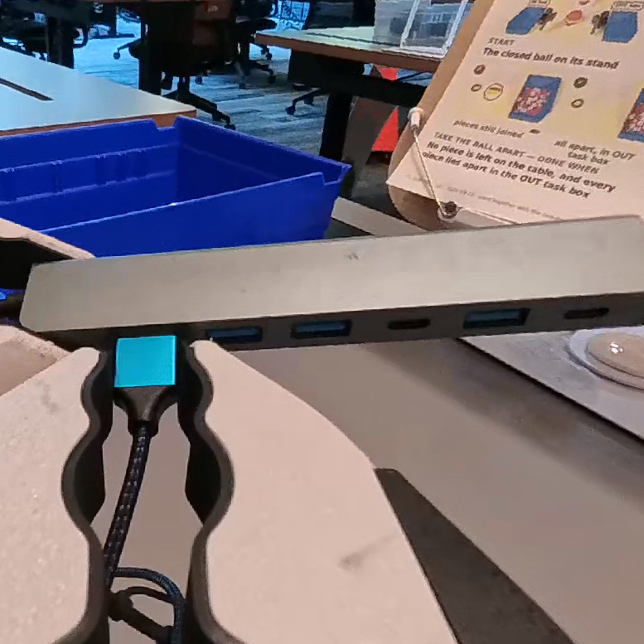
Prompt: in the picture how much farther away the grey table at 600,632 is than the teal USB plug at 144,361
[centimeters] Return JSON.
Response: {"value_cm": 17.9}

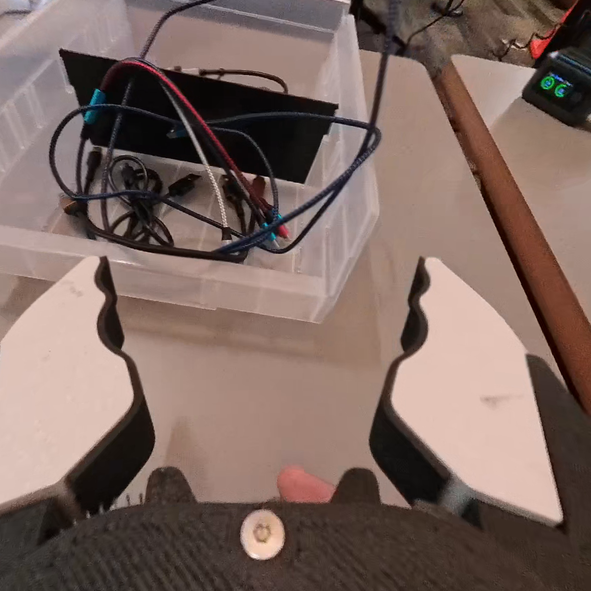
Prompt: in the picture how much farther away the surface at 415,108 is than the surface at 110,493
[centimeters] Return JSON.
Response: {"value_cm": 38.0}

